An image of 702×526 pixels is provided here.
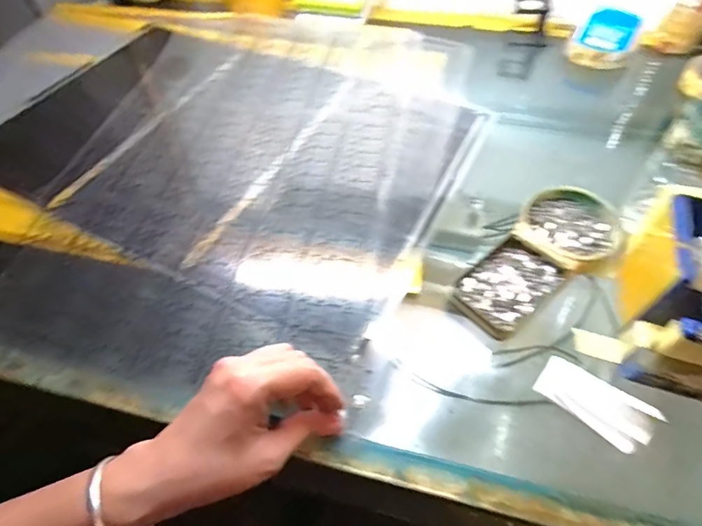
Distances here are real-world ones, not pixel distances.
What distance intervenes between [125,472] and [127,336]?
0.415ft

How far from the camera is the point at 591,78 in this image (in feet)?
1.987

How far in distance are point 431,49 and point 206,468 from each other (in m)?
0.559

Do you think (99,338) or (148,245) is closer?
(99,338)

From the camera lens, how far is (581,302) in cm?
53.8

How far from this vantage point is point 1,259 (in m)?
0.405

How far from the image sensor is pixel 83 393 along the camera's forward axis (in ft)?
1.095

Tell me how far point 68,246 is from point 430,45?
19.63 inches

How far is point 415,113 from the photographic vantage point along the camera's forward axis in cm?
50.1

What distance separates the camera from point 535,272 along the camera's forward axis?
1.206 feet

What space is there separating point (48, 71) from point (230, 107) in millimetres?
244

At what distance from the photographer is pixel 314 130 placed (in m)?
0.492

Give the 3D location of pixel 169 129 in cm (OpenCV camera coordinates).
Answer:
(-21.1, -15.5, 51.2)

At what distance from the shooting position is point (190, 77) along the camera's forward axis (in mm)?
553

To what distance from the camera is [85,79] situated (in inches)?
24.86

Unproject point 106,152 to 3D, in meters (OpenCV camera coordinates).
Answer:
(-0.270, -0.121, 0.485)

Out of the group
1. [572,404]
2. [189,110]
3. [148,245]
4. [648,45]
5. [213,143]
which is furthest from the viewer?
[648,45]

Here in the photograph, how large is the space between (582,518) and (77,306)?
1.351ft

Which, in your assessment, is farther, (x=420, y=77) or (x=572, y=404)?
(x=420, y=77)

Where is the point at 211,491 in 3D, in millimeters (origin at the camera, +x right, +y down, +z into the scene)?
(-78, 128, 246)

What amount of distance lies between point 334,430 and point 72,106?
633 millimetres

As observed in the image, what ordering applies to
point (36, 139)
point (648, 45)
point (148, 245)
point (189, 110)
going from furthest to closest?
point (36, 139)
point (648, 45)
point (189, 110)
point (148, 245)

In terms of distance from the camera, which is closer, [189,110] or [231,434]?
[231,434]
